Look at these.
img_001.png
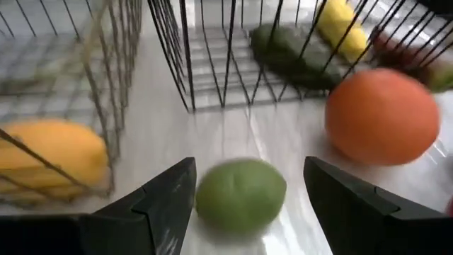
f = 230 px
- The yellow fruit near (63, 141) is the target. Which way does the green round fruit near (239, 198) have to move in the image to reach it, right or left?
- left
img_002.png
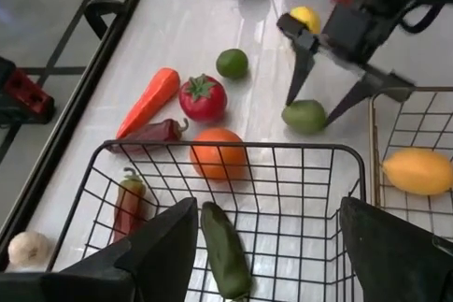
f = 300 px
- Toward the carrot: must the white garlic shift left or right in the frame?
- right
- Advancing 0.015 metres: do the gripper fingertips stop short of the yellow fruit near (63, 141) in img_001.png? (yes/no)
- yes
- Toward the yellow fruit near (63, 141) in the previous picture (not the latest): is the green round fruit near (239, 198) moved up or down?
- up
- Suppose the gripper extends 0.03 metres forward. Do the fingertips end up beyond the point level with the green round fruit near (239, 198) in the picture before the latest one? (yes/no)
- yes
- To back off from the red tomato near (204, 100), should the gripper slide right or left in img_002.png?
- right
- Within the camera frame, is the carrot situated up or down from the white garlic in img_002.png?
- up
